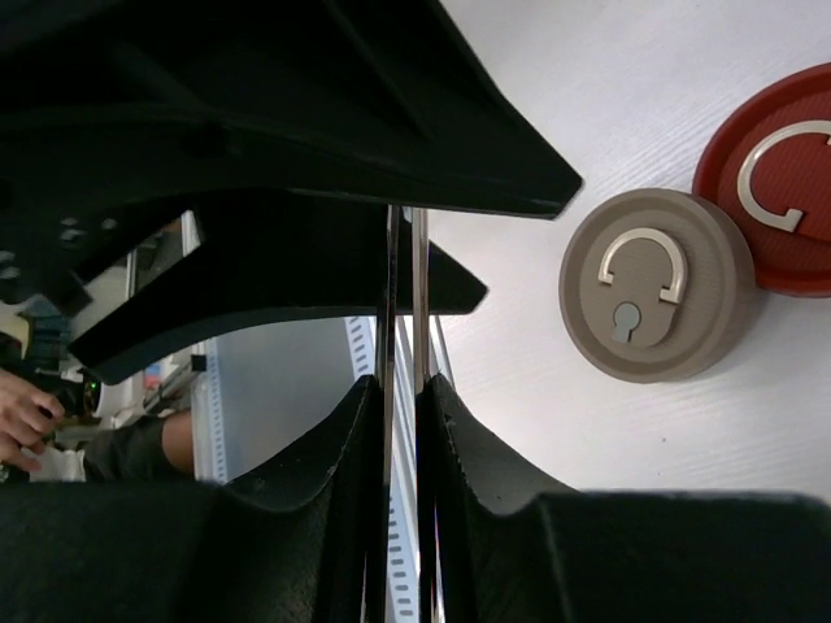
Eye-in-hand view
(1) Would turning the camera right swing it toward or away from the red lid at column 766, row 162?
Solution: Toward
(2) In standard image coordinates, where y grows downward, which of the round beige lid at column 658, row 291 or the red lid at column 766, row 162 has the smaller y value?
Solution: The red lid
(3) When handing tools across in bottom-to-top image order, which of the red lid at column 766, row 162 or the round beige lid at column 658, row 291 passes over last?
Solution: The red lid
